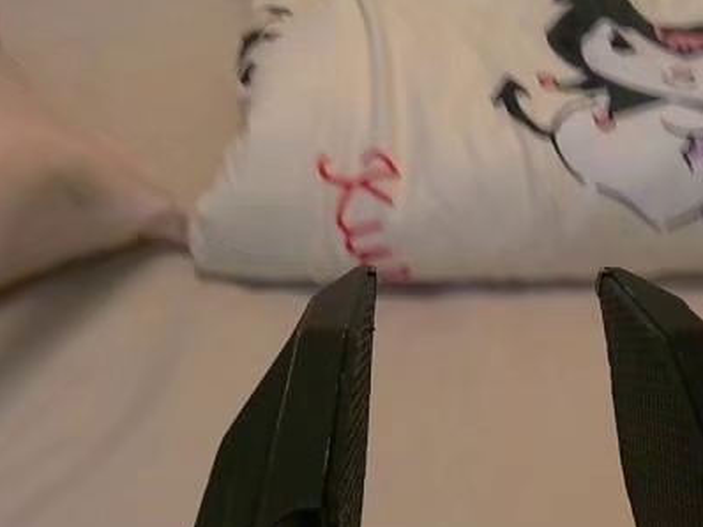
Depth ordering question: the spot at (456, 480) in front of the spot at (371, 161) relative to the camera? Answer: yep
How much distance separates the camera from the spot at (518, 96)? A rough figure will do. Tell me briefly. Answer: Looks like 0.38 metres.
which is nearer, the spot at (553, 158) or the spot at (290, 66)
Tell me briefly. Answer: The spot at (553, 158), it seems.
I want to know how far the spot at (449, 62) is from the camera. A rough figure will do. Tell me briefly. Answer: Roughly 0.40 metres.
